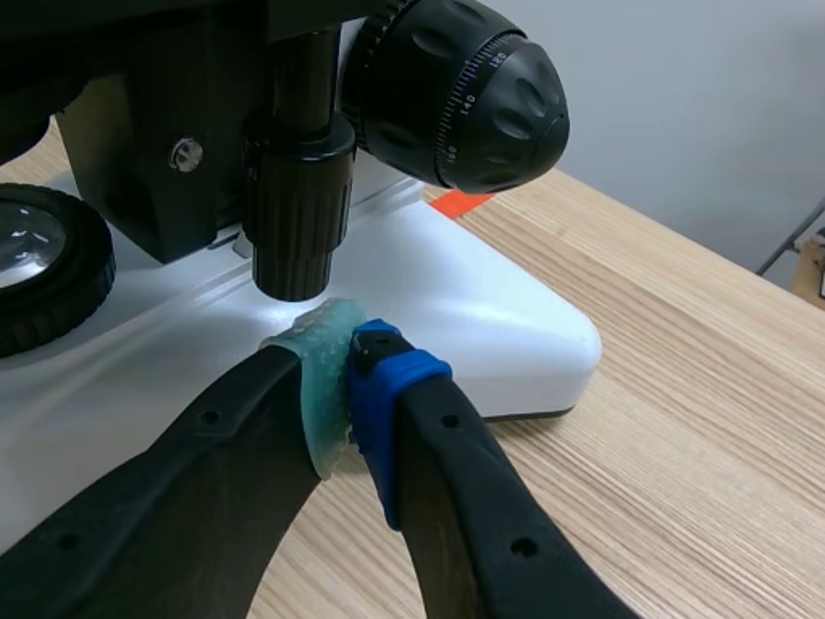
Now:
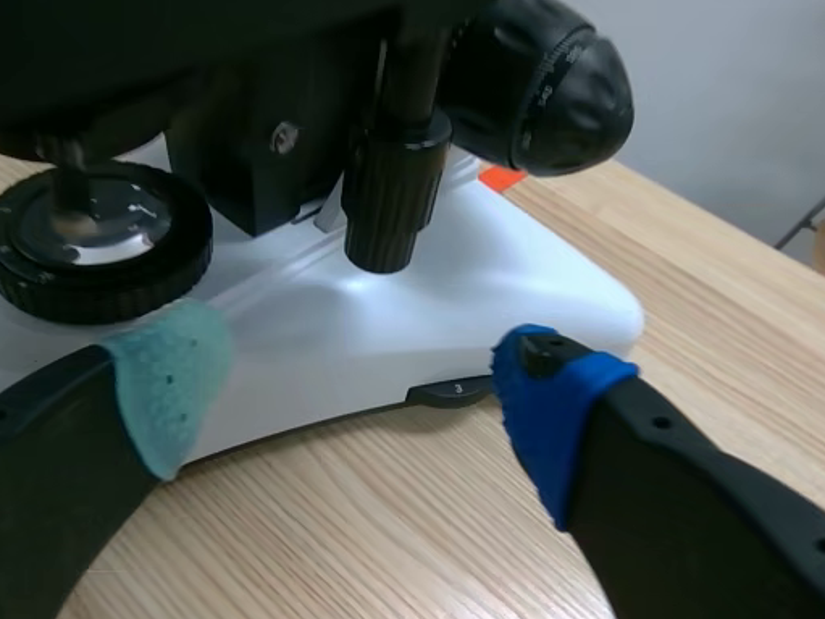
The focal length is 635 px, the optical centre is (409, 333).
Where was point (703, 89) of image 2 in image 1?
[682, 114]
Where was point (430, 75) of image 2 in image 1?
[321, 78]
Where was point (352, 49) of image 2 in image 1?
[257, 58]
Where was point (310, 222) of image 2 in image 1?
[229, 247]
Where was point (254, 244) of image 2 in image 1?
[164, 272]
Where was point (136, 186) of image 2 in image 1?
[25, 210]
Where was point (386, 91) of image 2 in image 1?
[275, 97]
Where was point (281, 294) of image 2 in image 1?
[190, 326]
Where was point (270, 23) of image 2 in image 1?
[75, 4]
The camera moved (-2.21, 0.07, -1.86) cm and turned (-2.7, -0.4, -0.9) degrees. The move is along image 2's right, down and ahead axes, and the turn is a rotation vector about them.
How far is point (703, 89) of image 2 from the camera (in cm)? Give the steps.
In image 1: (682, 114)
Lens distortion: small
With the camera's turn undone = (682, 114) rotated by (2.7, 0.4, 0.9) degrees = (696, 84)
Shift in x = 696 - 703 = -7 px, too small to triangulate
Estimated depth ≈ 112.7 cm
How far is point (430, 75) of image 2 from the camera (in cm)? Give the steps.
In image 1: (321, 78)
Lens distortion: small
With the camera's turn undone = (321, 78) rotated by (2.7, 0.4, 0.9) degrees = (328, 41)
Shift in x = 328 - 430 = -102 px
Pixels from centre = 328 - 409 = -81 px
Depth = (focal length · move right - pixels from centre · move ahead) / shift = (635 · (-2.21) - (-81) · (-1.86)) / (-102) = (-1403.35 - 150.66) / (-102) = -1554.01 / (-102) = 15.2 cm
